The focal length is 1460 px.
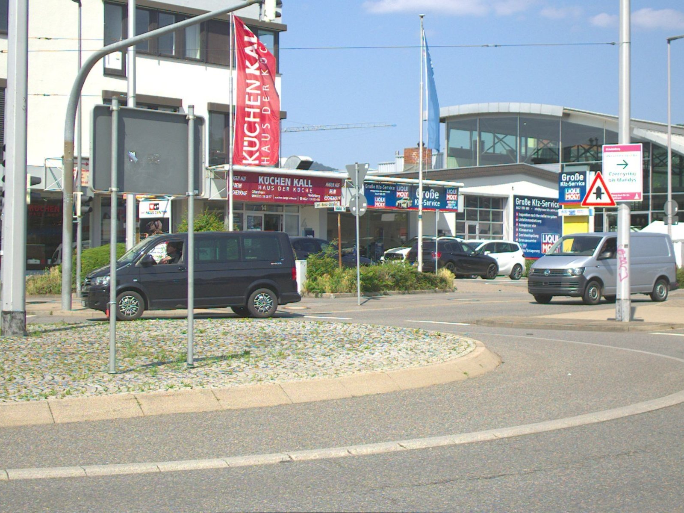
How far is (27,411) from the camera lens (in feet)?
38.7

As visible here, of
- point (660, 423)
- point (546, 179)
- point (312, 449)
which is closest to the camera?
point (312, 449)

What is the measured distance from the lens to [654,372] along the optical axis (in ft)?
55.2

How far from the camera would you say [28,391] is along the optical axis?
12.9 meters

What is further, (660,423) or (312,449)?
(660,423)

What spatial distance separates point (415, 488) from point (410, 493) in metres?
0.15

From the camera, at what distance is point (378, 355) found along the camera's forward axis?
16892 millimetres

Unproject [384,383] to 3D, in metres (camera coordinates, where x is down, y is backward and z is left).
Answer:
(1.21, -14.12, -0.41)

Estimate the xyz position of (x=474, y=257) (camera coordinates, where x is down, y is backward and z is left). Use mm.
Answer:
(44, -53665, -4839)

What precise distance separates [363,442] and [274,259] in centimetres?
2199

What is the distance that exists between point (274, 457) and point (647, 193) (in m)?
21.7

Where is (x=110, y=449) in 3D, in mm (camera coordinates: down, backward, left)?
(1362, -10356, 1637)

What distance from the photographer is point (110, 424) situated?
11758mm

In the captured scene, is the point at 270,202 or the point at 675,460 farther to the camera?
the point at 270,202

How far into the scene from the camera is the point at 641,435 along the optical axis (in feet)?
38.5

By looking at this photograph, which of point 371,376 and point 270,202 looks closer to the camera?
point 371,376

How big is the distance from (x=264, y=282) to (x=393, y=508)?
24256mm

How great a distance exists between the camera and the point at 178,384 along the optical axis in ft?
44.0

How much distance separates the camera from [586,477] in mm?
9680

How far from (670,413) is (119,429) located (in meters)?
4.98

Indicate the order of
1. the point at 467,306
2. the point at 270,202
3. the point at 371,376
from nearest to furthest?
1. the point at 371,376
2. the point at 467,306
3. the point at 270,202

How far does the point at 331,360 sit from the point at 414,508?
7877 millimetres

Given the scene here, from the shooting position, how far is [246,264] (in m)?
32.6
